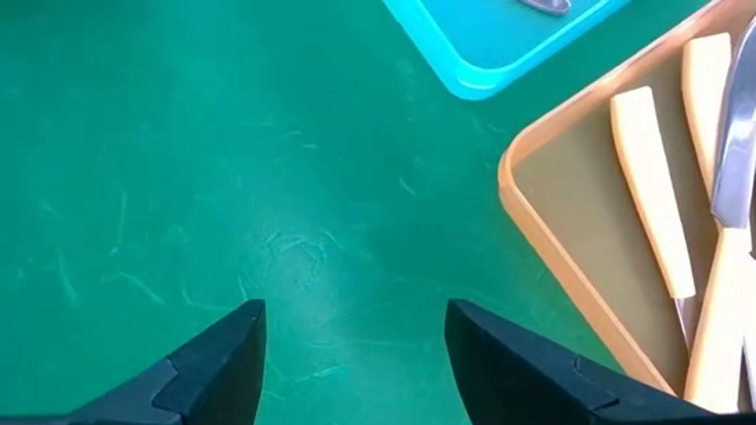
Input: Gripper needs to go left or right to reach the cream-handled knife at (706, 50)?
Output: right
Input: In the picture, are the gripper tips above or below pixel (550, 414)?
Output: above
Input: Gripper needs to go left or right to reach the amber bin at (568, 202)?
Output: right
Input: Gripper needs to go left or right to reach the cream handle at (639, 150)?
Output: right
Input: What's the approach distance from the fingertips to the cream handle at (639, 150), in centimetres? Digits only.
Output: 14.4
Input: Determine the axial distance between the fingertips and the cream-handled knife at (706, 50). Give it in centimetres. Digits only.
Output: 15.7
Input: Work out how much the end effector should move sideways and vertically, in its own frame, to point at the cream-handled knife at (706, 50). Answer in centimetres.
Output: right by 18.6 and up by 7.1
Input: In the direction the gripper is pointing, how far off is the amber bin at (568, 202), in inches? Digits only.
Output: 5.8
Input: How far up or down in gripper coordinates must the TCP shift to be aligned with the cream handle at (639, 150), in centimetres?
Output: up by 2.2
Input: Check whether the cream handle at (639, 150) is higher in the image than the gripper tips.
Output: yes
